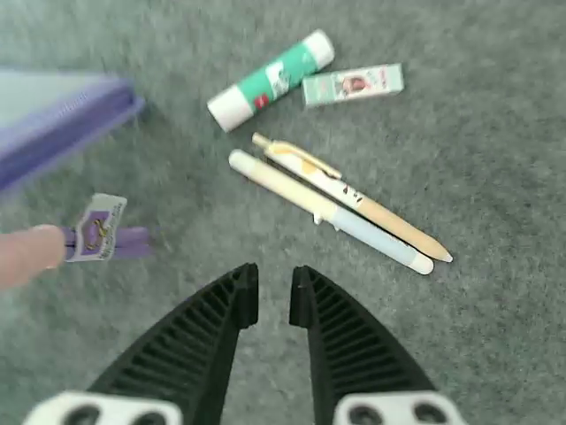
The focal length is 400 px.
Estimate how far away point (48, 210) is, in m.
0.255
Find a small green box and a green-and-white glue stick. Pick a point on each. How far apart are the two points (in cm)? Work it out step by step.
Small green box: at (353, 84), depth ≈ 24.7 cm
Green-and-white glue stick: at (270, 81), depth ≈ 24.2 cm
Difference across the image ≈ 5.1 cm
Depth difference = 24.7 - 24.2 = 0.5 cm
Total distance = √(difference across the image² + depth difference²) = √(5.1² + 0.5²) = 5.1 cm
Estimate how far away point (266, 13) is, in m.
0.265
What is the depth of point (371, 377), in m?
0.086
